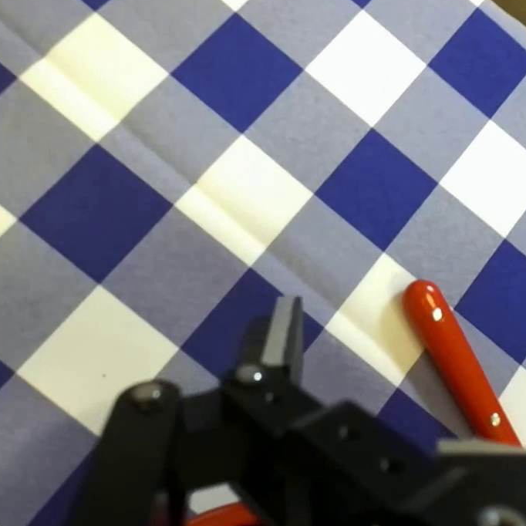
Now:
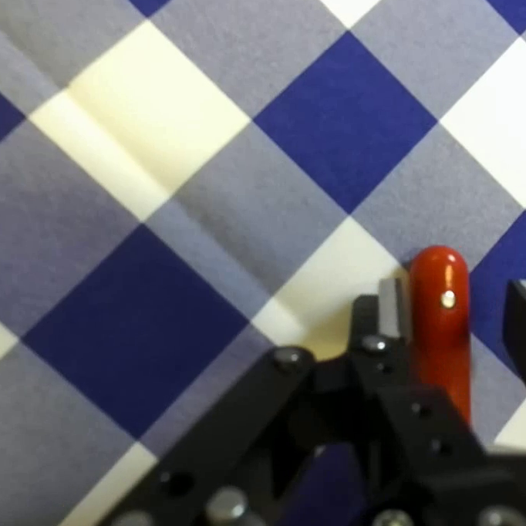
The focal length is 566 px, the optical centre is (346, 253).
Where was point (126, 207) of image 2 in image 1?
[239, 258]
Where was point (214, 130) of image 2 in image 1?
[290, 203]
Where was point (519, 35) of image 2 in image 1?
[489, 118]
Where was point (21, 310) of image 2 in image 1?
[179, 330]
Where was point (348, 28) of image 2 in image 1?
[372, 126]
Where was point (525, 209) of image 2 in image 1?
[505, 238]
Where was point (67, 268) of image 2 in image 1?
[205, 301]
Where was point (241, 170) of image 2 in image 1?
[310, 228]
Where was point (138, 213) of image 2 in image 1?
[246, 262]
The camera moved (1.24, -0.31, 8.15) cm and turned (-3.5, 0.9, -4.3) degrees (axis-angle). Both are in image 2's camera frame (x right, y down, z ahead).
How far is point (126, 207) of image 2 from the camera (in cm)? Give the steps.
Same point in image 1: (239, 258)
Lens distortion: small
Corrected for the turn = (239, 258) rotated by (3.5, -0.9, 4.3) degrees = (231, 215)
Parallax in x = 231 - 126 = 105 px
Pixels from centre = 231 - 346 = -115 px
Depth = (focal length * move right - pixels from centre * move ahead) / parallax = (566 * 1.24 - (-115) * 8.15) / 105 = (701.84 - (-937.25)) / 105 = 1639.09 / 105 = 15.6 cm
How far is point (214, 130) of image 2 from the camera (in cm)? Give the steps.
Same point in image 1: (290, 203)
Lens distortion: small
Corrected for the turn = (290, 203) rotated by (3.5, -0.9, 4.3) degrees = (286, 163)
Parallax in x = 286 - 214 = 72 px
Pixels from centre = 286 - 346 = -60 px
Depth = (focal length * move right - pixels from centre * move ahead) / parallax = (566 * 1.24 - (-60) * 8.15) / 72 = (701.84 - (-489)) / 72 = 1190.84 / 72 = 16.5 cm
